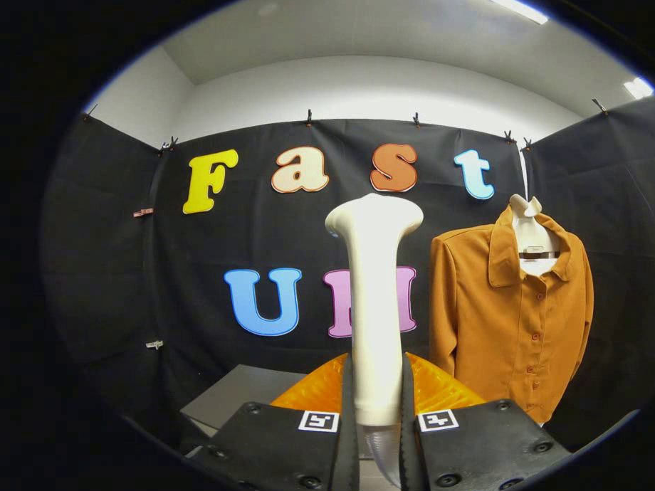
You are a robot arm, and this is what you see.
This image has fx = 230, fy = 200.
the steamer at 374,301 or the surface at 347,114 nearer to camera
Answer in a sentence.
The steamer at 374,301 is closest.
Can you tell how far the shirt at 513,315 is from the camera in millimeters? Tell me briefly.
322 millimeters.
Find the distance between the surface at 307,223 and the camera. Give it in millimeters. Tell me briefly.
Roughly 928 millimeters from the viewpoint.
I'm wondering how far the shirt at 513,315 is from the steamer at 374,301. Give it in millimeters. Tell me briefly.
Straight line: 392 millimeters.
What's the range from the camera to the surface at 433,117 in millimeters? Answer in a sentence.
The depth is 963 millimeters.
